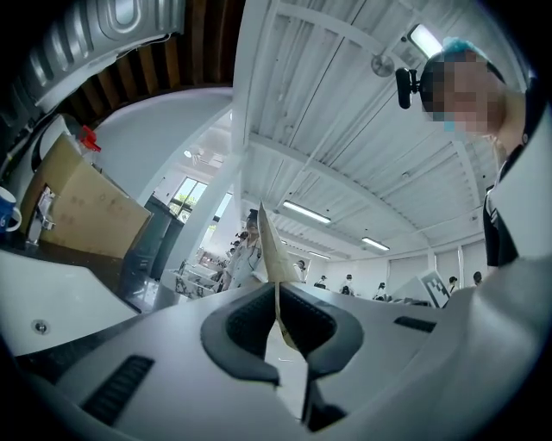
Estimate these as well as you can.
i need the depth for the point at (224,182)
roughly 175.5 cm
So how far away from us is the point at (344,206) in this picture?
roughly 278.5 cm
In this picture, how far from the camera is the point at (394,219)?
roughly 220.8 cm
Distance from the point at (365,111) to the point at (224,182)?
roughly 204.0 cm
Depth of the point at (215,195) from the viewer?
roughly 164.7 cm
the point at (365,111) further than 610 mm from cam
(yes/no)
yes
